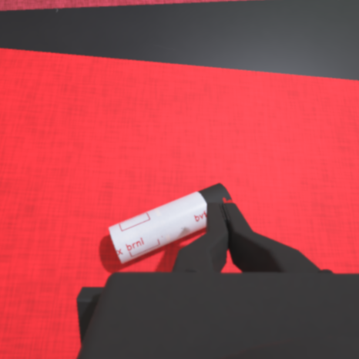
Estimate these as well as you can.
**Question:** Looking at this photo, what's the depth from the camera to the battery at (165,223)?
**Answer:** I'd say 6.5 inches.

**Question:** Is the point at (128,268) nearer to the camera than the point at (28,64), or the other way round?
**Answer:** Closer: the point at (128,268)

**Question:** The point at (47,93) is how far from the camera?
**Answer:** Roughly 8.0 inches from the viewpoint.

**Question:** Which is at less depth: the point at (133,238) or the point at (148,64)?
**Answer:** Closer: the point at (133,238)

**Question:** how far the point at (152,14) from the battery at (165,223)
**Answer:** Looks like 6.8 inches.

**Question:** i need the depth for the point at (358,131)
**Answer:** Depth: 8.7 inches.

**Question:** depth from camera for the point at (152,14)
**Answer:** Roughly 9.2 inches from the viewpoint.

